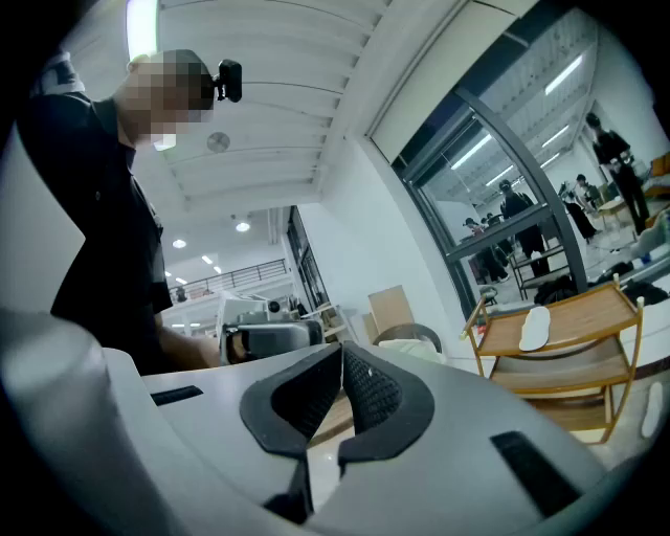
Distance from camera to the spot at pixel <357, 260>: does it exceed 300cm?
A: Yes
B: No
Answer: B: No
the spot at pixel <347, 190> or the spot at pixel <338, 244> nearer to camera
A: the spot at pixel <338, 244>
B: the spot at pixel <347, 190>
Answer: B: the spot at pixel <347, 190>
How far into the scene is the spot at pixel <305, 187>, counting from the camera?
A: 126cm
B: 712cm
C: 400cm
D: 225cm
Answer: D: 225cm
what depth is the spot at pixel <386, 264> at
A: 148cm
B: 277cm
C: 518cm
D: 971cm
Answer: A: 148cm
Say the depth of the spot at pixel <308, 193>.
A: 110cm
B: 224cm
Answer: B: 224cm
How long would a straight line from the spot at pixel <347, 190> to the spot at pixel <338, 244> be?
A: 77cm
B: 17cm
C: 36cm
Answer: A: 77cm
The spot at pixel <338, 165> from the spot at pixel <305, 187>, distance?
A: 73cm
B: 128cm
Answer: A: 73cm
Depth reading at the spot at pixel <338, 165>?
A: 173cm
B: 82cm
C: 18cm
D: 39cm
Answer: A: 173cm
